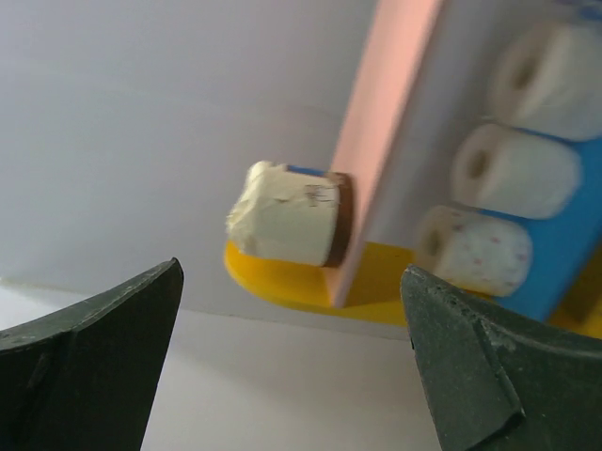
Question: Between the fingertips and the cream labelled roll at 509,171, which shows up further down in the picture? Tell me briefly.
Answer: In the picture, the fingertips appear further down.

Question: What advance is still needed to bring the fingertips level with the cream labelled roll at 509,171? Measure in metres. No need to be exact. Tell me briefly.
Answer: 0.24 metres along the approach axis.

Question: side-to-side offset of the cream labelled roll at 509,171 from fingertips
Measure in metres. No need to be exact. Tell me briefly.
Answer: 0.25 metres to the right, more or less.

